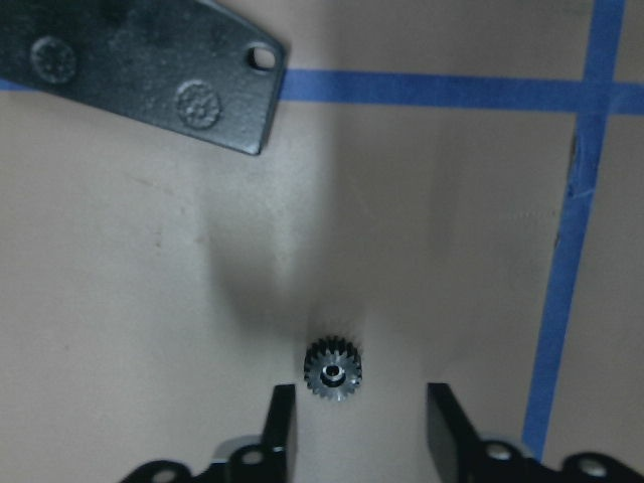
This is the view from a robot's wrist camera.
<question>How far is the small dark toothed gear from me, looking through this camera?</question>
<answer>The depth is 171 mm.</answer>
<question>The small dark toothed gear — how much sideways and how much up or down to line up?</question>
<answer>Move 10 mm left and 13 mm up to align with the small dark toothed gear.</answer>
